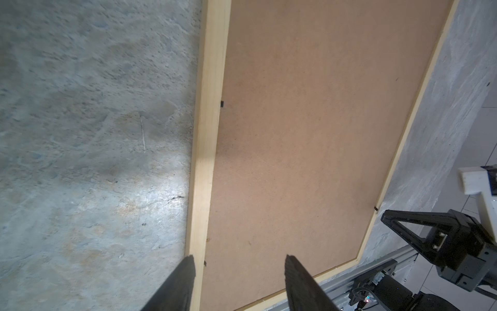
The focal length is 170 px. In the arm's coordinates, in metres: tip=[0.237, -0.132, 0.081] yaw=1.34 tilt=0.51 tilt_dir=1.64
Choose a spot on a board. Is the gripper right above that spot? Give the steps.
Board: at (309, 135)
Where the gripper would land: (201, 203)
Offset right in the image ≈ 0.125 m
Offset up in the image ≈ 0.046 m
Image right, in the arm's axes = (cos(yaw), sin(yaw)) = (cos(1.34), sin(1.34)) = (0.229, 0.973)
Image up, in the arm's axes = (-sin(yaw), cos(yaw)) = (-0.973, 0.229)
Move = offset right × image right + offset up × image up = 0.125 × (0.229, 0.973) + 0.046 × (-0.973, 0.229) = (-0.016, 0.132) m
Goal = tip + move = (0.237, -0.132) + (-0.016, 0.132) = (0.221, 0.000) m
Length of the move = √((-0.016)² + 0.132²) = 0.133 m
Lined up (within 0.02 m)? 0.133 ≥ 0.02, so no
